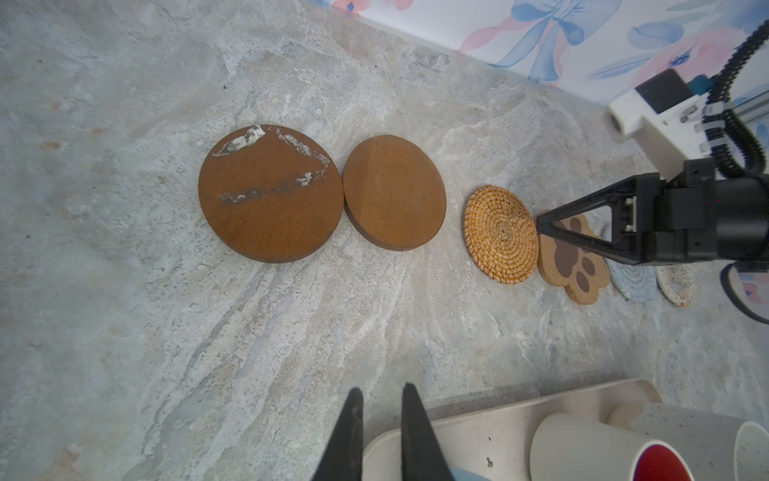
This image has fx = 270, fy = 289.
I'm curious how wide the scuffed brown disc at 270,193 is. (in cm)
10.9cm

